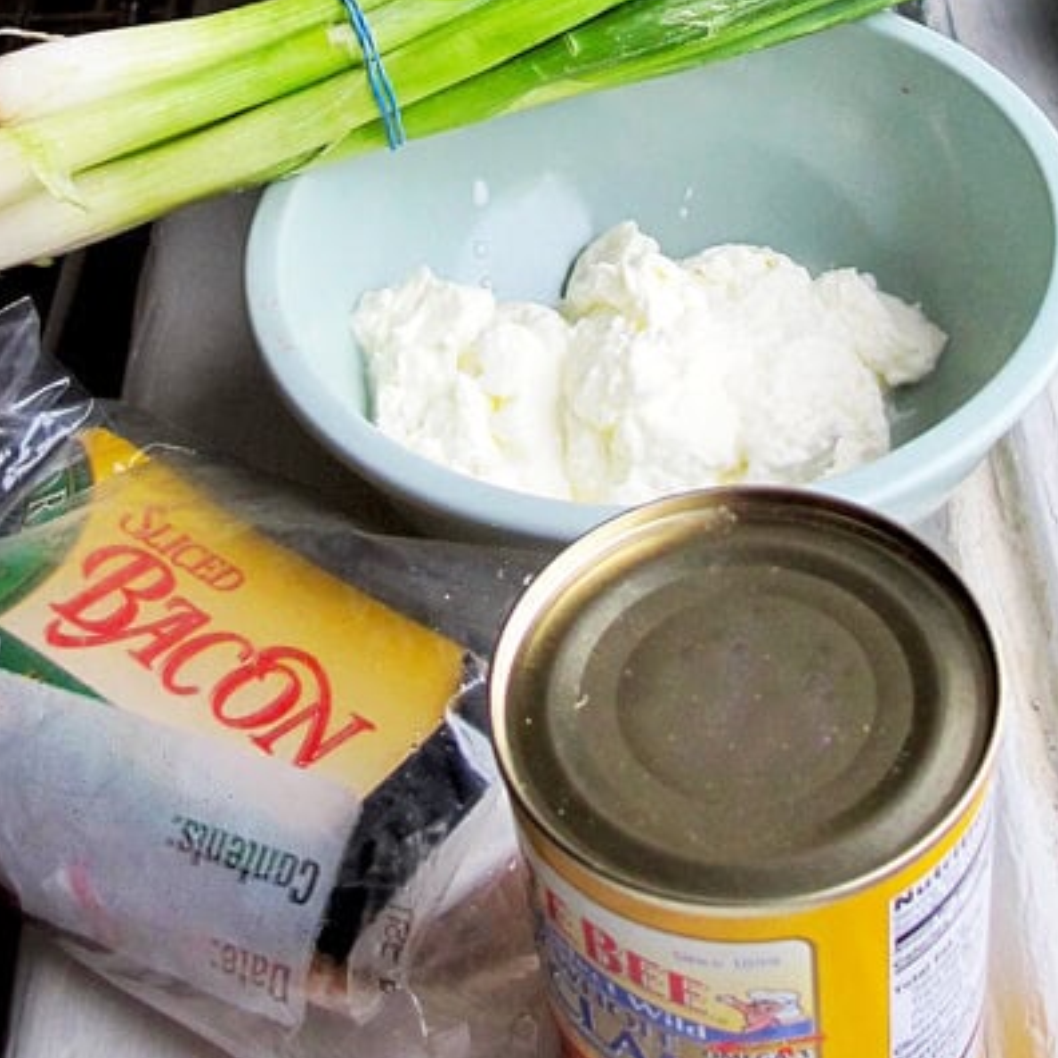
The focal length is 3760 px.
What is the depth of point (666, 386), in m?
0.718
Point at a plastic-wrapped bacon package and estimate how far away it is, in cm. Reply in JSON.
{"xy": [199, 752], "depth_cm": 65.9}
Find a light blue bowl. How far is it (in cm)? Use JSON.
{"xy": [712, 180], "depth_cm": 80.1}
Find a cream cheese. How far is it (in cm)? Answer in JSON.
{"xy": [645, 372], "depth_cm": 71.9}
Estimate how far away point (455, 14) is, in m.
0.751
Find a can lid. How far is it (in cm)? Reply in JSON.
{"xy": [744, 698], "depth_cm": 59.4}
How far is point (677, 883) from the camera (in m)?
0.572
